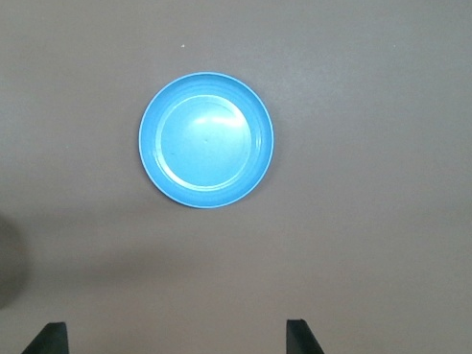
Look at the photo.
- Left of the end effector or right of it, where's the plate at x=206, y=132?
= right
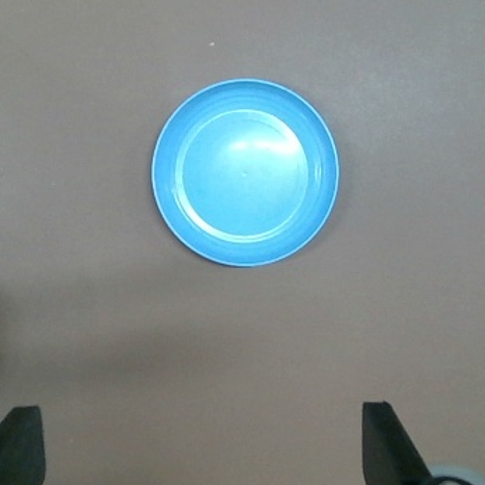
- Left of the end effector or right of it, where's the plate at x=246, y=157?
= right
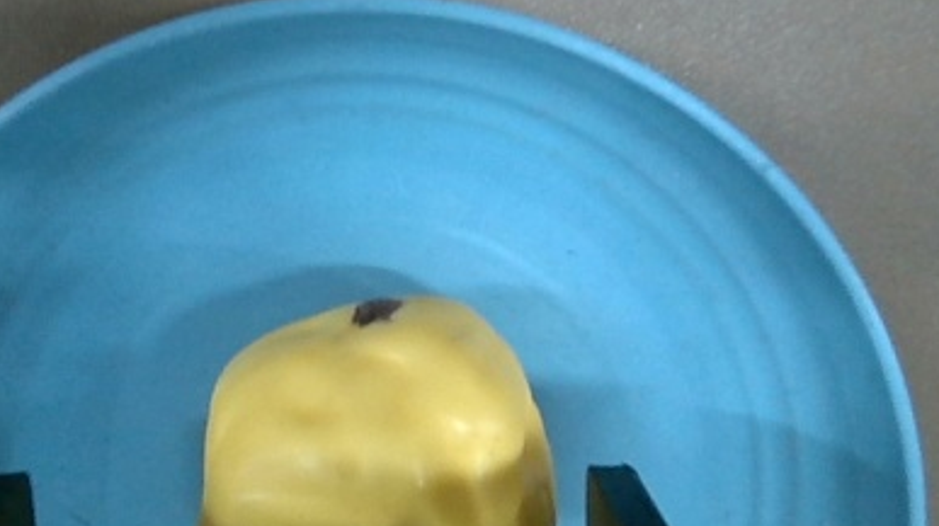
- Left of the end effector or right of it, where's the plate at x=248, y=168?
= left
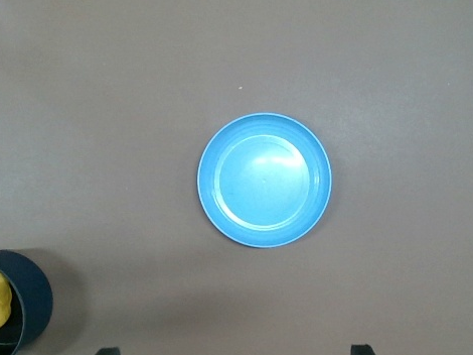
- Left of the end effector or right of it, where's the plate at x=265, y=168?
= right
